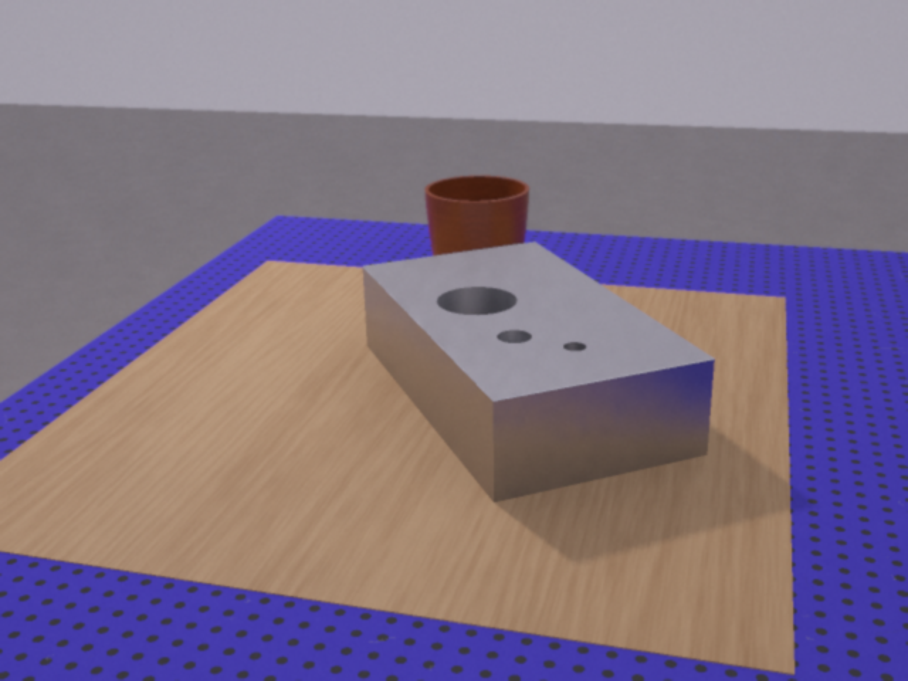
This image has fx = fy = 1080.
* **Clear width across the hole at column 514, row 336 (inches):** 0.7
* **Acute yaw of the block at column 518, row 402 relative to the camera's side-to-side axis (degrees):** 69
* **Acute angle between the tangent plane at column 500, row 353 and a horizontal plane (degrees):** 0
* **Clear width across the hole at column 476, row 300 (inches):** 1.8
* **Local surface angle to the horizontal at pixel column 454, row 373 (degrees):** 89
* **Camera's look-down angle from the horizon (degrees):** 23
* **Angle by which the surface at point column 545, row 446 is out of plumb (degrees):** 0
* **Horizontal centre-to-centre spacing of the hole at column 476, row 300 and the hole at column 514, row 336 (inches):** 2.3
